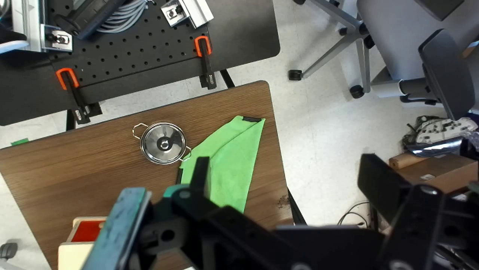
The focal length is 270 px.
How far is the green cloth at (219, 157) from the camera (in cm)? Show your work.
Actual size ≈ 16.2 cm
Opposite edges: (191, 151), (253, 165)
Size in pixels = √((253 − 191)² + (165 − 151)²) = 64 px
Distance = focal length × actual size / size in pixels = 270 × 16.2 / 64 = 68.3 cm
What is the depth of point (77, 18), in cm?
49.5
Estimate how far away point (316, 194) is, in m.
1.589
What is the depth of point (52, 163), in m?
0.607
